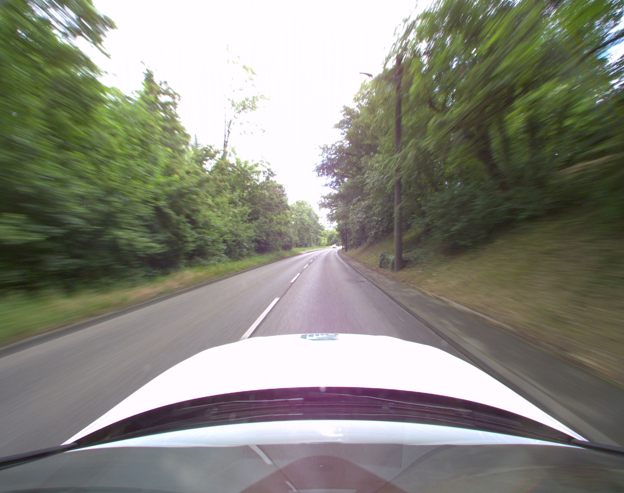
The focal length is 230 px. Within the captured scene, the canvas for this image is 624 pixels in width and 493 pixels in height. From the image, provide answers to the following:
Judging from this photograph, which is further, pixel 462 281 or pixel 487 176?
pixel 487 176

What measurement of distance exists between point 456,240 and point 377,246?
44.5ft

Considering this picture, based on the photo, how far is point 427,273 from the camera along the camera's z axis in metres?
8.71

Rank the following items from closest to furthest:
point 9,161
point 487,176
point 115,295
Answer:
1. point 9,161
2. point 115,295
3. point 487,176

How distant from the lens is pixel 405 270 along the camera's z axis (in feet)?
33.6

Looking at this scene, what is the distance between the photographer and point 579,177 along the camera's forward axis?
751 cm

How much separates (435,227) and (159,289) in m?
9.92

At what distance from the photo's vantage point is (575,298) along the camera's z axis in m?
3.96

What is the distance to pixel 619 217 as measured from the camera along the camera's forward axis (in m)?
4.90

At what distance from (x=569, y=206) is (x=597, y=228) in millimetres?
2081

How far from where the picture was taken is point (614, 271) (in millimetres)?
3914

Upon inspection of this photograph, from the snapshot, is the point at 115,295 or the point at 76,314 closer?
the point at 76,314

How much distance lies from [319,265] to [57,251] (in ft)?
46.7

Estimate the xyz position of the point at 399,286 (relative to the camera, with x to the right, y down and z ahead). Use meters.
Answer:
(2.76, 1.37, 7.80)

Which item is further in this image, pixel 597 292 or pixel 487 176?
pixel 487 176

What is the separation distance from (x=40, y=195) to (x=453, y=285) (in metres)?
10.2

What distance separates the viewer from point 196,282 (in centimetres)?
904

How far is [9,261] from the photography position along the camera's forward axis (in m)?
5.19

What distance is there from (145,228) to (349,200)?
2171 centimetres

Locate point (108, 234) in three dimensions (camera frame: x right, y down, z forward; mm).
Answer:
(-6333, -316, 7125)

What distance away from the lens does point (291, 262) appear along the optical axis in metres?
21.0

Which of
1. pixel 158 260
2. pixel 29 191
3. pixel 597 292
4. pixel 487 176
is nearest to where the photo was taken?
pixel 597 292

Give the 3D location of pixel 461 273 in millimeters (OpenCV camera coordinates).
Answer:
(4431, 843, 7115)
